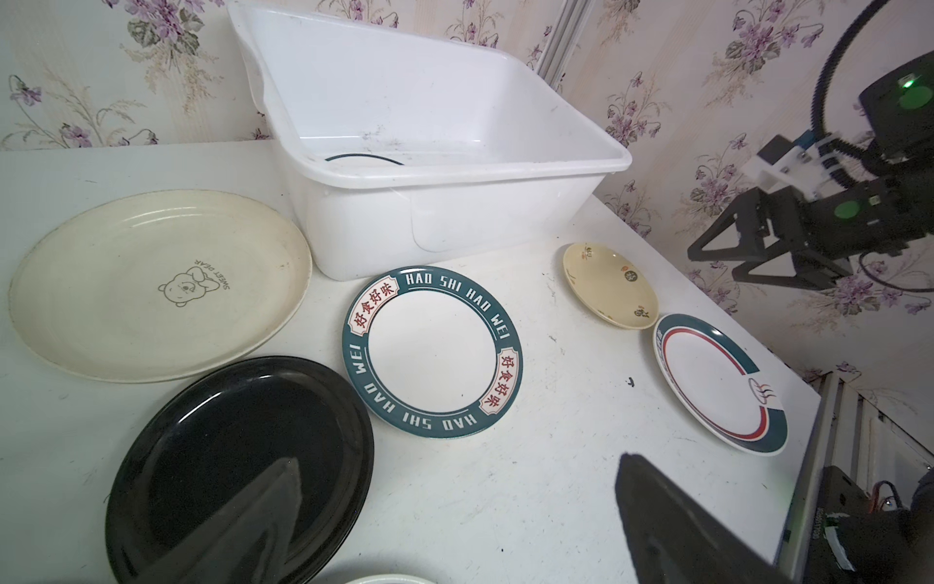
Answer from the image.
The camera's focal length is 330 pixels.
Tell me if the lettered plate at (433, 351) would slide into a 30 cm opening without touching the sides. Yes.
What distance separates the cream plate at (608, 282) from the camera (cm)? 49.7 cm.
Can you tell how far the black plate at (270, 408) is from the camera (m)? 0.251 m.
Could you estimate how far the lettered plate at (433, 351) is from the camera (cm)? 33.0 cm.
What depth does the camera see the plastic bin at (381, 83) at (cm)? 49.3 cm.
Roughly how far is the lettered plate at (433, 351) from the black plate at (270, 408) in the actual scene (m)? 0.145 m.
